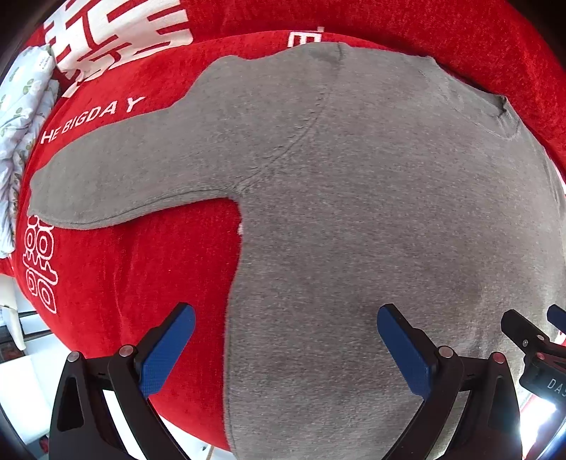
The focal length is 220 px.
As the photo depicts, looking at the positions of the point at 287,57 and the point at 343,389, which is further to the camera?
the point at 287,57

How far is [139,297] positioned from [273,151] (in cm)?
34.0

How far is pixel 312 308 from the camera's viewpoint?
10.05 inches

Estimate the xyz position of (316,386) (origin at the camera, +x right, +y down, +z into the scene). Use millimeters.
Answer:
(44, 195, 241)

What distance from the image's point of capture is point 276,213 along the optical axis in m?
0.28

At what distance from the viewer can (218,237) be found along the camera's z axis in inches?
11.82

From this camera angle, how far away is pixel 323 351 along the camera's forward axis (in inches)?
9.69

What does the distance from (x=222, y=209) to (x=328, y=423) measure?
0.36 m

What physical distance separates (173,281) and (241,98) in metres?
0.32

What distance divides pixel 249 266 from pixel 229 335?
98 mm

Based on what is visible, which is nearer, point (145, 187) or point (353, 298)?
point (353, 298)

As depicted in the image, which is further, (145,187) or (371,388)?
(145,187)

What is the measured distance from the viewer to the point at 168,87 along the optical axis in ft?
1.33

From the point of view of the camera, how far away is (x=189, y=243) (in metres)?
0.31

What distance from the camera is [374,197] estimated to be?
26.7 centimetres

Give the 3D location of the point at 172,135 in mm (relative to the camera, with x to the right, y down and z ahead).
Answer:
(-213, -200, 342)

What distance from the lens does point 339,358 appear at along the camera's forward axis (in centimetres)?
24.2

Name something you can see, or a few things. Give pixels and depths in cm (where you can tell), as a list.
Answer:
- flowery white cloth (21, 117)
- red cover (117, 276): 34.8 cm
